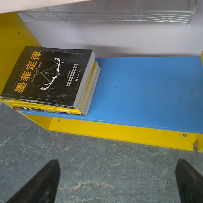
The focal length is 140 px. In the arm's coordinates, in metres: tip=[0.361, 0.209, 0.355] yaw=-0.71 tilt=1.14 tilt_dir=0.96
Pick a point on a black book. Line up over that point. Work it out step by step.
Black book: at (48, 75)
Going straight down, the gripper lands at: (143, 194)
Gap right in the picture ≈ -0.195 m
Gap up in the picture ≈ 0.220 m
Picture right, in the arm's axes = (cos(yaw), sin(yaw)) = (cos(-0.71), sin(-0.71)) = (0.758, -0.652)
Picture up, in the arm's axes = (-sin(yaw), cos(yaw)) = (0.652, 0.758)
Move = gap right · picture right + gap up · picture up = -0.195 · (0.758, -0.652) + 0.220 · (0.652, 0.758) = (-0.004, 0.294) m
Target = tip + move = (0.361, 0.209) + (-0.004, 0.294) = (0.357, 0.503) m
Length of the move = √((-0.004)² + 0.294²) = 0.294 m
Already lined up (within 0.02 m)? 0.294 ≥ 0.02, so no
